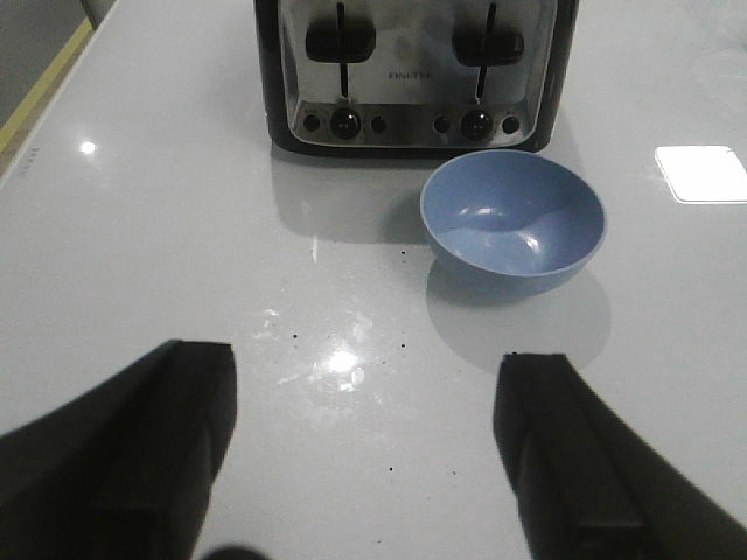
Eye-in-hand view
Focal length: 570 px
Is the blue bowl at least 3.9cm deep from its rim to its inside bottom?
Yep.
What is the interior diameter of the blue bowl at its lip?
12.9cm.
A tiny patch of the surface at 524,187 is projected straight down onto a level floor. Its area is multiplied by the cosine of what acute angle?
63 deg.
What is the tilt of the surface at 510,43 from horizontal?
18 deg.
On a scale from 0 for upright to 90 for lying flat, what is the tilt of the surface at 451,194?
21 deg.
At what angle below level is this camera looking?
51 deg.
